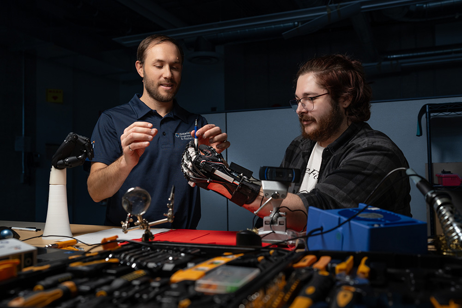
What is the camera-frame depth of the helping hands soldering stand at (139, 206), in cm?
94.3
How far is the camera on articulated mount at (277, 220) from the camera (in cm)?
95.5
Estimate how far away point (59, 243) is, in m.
1.013
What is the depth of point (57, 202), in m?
1.189
